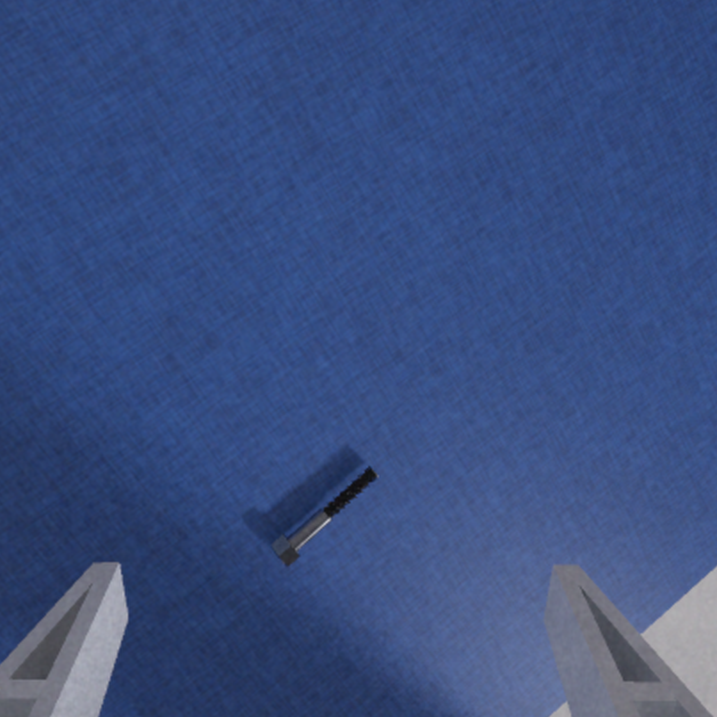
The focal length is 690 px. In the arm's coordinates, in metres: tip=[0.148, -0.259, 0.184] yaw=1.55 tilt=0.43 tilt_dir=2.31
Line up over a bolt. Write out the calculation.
Bolt: at (319, 520)
Going straight down, the gripper lands at: (224, 406)
Offset right in the image ≈ 0.031 m
Offset up in the image ≈ -0.041 m
Image right, in the arm's axes = (cos(yaw), sin(yaw)) = (cos(1.55), sin(1.55)) = (0.021, 1.000)
Image up, in the arm's axes = (-sin(yaw), cos(yaw)) = (-1.000, 0.021)
Move = offset right × image right + offset up × image up = 0.031 × (0.021, 1.000) + (-0.041) × (-1.000, 0.021) = (0.042, 0.030) m
Goal = tip + move = (0.148, -0.259) + (0.042, 0.030) = (0.190, -0.229) m
Length of the move = √(0.042² + 0.030²) = 0.052 m
Lined up before the move (within 0.02 m)? 0.052 ≥ 0.02, so no
